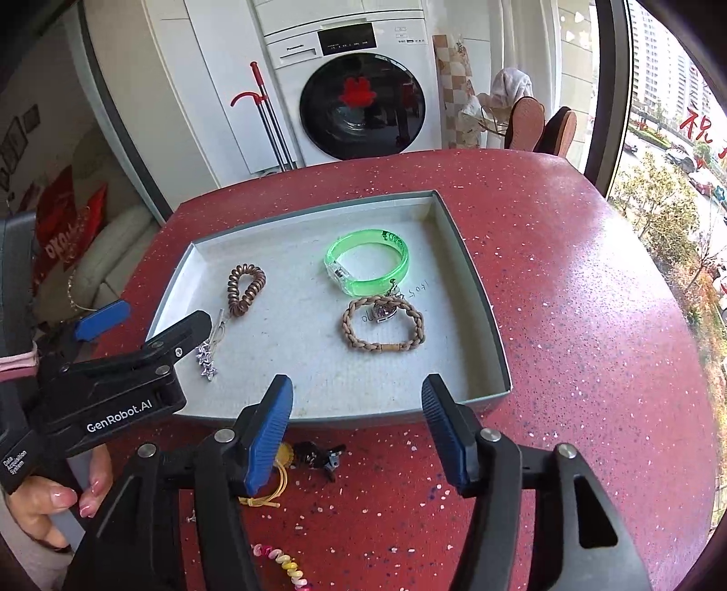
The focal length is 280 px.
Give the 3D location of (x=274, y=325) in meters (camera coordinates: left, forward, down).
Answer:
(0.070, 0.232, 0.013)

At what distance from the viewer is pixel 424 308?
214mm

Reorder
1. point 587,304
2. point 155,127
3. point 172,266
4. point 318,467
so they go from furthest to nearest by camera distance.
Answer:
1. point 155,127
2. point 172,266
3. point 587,304
4. point 318,467

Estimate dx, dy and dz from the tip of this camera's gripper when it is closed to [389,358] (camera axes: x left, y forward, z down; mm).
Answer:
(-22, 66, -2)

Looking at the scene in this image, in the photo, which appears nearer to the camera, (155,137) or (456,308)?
(456,308)

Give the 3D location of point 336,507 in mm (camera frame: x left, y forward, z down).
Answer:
(13, 144, 123)

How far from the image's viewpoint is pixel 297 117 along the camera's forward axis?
2.986ft

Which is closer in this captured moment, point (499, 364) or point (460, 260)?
point (499, 364)

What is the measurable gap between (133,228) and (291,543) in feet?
3.881

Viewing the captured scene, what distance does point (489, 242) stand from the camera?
0.251 meters

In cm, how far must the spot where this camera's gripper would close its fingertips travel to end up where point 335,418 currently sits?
3.0

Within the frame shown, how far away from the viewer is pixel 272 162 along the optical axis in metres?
1.092

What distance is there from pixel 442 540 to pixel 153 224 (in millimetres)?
1342

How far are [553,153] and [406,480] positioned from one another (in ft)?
2.935

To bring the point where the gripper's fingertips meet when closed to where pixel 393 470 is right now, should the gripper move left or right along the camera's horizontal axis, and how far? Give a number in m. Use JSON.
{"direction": "right", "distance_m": 0.022}

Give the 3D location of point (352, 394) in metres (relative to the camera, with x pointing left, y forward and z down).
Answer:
(0.002, 0.186, 0.057)

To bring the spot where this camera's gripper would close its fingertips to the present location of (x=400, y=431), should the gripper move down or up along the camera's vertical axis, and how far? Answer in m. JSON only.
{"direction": "down", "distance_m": 0.042}

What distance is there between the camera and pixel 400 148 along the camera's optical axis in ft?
3.385

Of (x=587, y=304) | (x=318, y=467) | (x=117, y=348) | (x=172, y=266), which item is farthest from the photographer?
(x=172, y=266)

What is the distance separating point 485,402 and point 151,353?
177 millimetres

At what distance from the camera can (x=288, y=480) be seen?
15.9 centimetres

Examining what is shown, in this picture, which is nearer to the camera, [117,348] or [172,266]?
[117,348]

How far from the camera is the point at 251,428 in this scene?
7.8 cm

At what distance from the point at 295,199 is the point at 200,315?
0.266 meters

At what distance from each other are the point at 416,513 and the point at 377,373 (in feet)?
0.328

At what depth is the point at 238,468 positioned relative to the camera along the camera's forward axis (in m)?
0.063

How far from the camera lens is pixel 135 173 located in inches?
28.68
